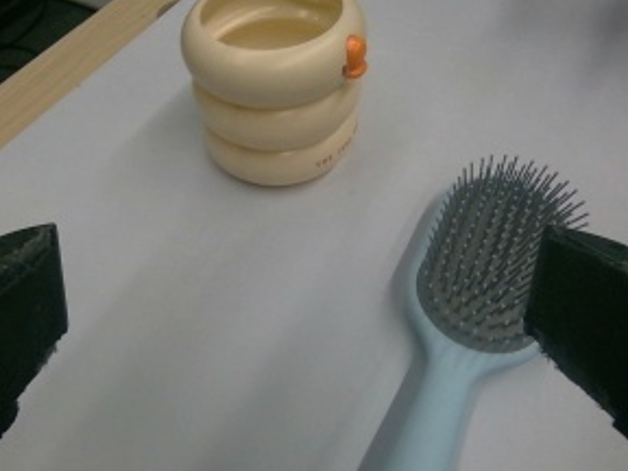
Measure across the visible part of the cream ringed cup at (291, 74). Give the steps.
Real size ~ 9.6 cm
Opposite edges: (196, 99), (365, 56)
Size in the image = sqrt((365 - 196)**2 + (99 - 56)**2) = 174 px
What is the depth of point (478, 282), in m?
0.23
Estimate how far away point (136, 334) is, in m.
0.26
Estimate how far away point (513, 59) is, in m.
0.37
